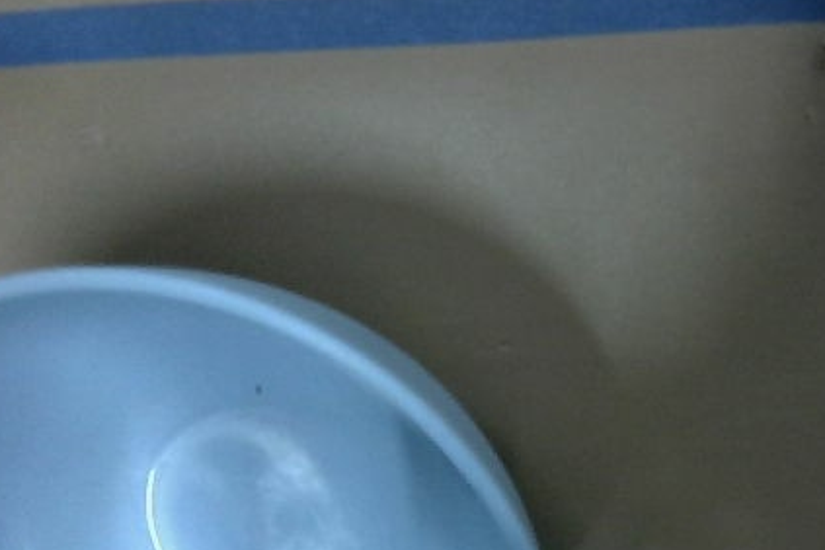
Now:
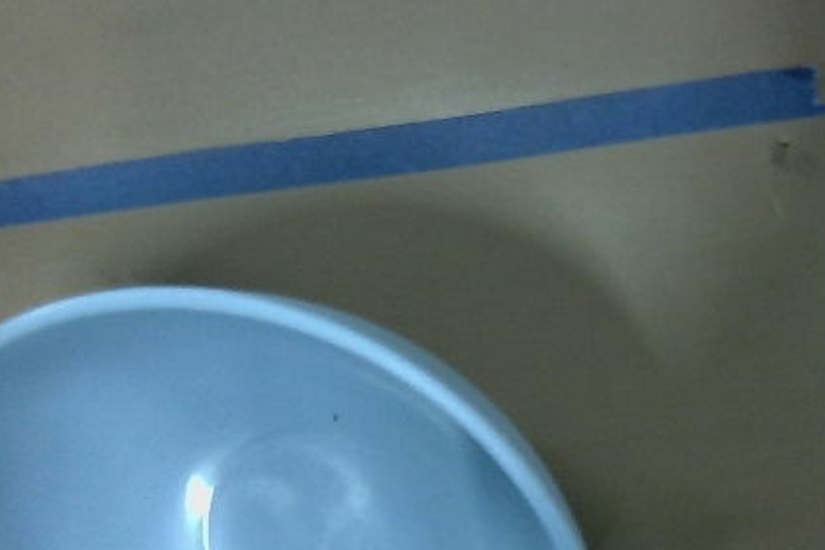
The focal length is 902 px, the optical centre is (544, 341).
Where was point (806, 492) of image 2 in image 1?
[812, 430]
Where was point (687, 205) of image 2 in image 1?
[716, 107]
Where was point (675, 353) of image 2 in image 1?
[688, 269]
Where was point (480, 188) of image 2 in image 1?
[494, 69]
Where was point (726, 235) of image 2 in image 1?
[755, 143]
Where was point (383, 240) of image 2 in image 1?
[382, 119]
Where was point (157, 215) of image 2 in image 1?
[135, 70]
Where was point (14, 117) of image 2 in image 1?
out of view
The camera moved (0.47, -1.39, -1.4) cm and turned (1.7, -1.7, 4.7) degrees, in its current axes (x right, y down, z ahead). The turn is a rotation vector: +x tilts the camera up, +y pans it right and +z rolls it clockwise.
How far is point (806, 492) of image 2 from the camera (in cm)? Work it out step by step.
Same point in image 1: (812, 430)
Lens distortion: small
Corrected for the turn = (812, 430) rotated by (-1.7, 1.7, -4.7) degrees = (850, 434)
Parallax in y = 434 − 492 = -58 px
Pixels from centre = 434 − 341 = 93 px
Depth = (focal length × move down − pixels from centre × move ahead) ÷ parallax = (902 × (-1.39) − 93 × (-1.4)) ÷ (-58) = (-1253.78 − (-130.2)) ÷ (-58) = -1123.58 ÷ (-58) = 19.4 cm
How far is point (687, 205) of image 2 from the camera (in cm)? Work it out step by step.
Same point in image 1: (716, 107)
Lens distortion: small
Corrected for the turn = (716, 107) rotated by (-1.7, 1.7, -4.7) degrees = (724, 120)
Parallax in y = 120 − 205 = -85 px
Pixels from centre = 120 − 341 = -221 px
Depth = (focal length × move down − pixels from centre × move ahead) ÷ parallax = (902 × (-1.39) − (-221) × (-1.4)) ÷ (-85) = (-1253.78 − 309.4) ÷ (-85) = -1563.18 ÷ (-85) = 18.4 cm
